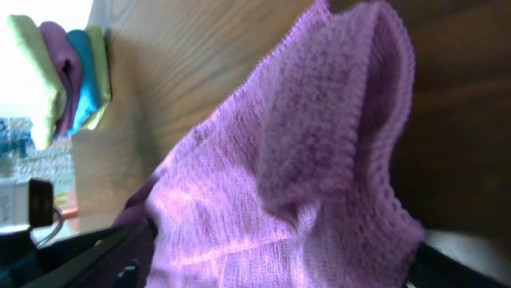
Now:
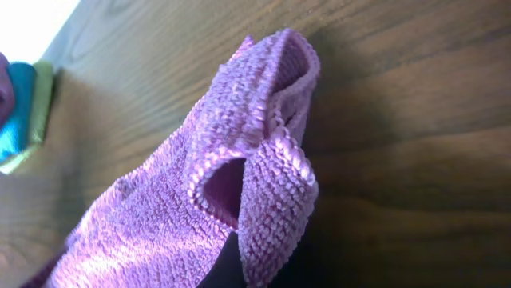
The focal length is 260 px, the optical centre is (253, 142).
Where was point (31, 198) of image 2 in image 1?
[116, 144]
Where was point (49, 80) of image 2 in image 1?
[101, 42]
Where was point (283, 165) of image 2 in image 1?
moved
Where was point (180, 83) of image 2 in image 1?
[211, 17]
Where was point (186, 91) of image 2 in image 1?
[218, 24]
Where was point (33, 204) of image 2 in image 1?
[119, 149]
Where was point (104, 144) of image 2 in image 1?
[160, 88]
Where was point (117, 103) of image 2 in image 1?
[162, 49]
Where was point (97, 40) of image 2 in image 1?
out of view
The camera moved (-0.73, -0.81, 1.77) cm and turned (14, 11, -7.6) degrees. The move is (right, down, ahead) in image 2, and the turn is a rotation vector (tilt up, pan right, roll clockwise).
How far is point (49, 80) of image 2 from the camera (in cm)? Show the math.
Same point in image 1: (101, 42)
Lens distortion: small
Corrected for the turn = (101, 42) rotated by (-14, -11, 7.6) degrees = (52, 78)
Shift in x = 52 - 49 = 3 px, too small to triangulate
Depth by eye ≈ 35.3 cm
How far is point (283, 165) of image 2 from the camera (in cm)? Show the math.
Same point in image 1: it moved, so can't triangulate
Depth by eye ≈ 7.4 cm
